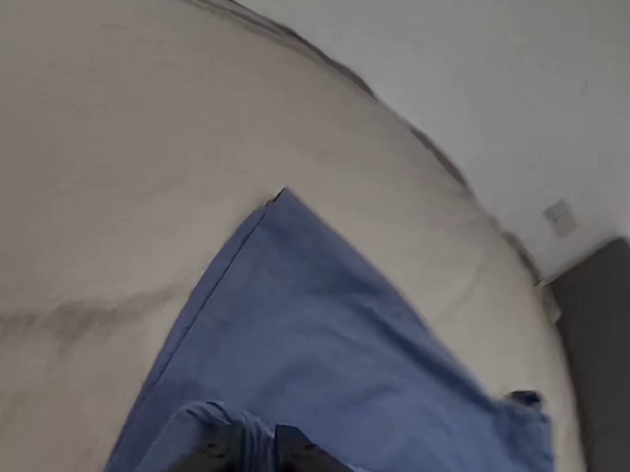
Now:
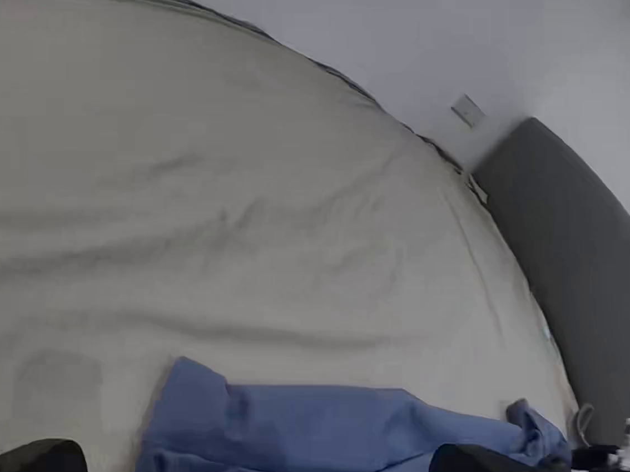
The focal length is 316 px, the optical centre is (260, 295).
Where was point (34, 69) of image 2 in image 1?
[28, 85]
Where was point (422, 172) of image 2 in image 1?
[504, 290]
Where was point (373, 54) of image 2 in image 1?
[476, 132]
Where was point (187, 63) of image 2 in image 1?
[246, 104]
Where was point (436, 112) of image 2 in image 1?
[529, 213]
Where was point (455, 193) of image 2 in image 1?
[530, 318]
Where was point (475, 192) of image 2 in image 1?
[550, 308]
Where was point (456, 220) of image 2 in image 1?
[527, 362]
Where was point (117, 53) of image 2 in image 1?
[153, 74]
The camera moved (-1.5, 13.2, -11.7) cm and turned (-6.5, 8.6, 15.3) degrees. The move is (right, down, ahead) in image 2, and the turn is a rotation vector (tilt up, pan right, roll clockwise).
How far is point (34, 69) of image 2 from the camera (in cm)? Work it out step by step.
In image 1: (28, 85)
Lens distortion: too large to triangulate
Depth by eye ≈ 26.4 cm
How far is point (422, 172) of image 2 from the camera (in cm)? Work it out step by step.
In image 1: (504, 290)
Lens distortion: too large to triangulate
Depth by eye ≈ 79.8 cm
